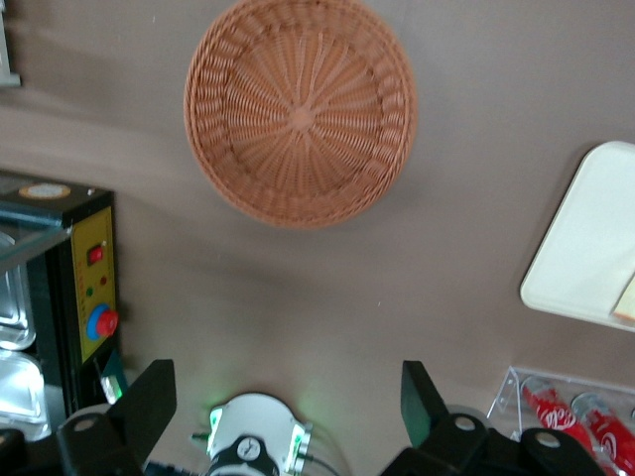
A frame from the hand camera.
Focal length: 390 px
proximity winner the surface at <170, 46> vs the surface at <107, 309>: The surface at <170, 46>
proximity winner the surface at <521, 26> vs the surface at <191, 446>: The surface at <521, 26>
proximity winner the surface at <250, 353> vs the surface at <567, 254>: The surface at <567, 254>
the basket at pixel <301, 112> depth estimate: 52.0 cm
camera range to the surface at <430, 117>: 51.8 cm
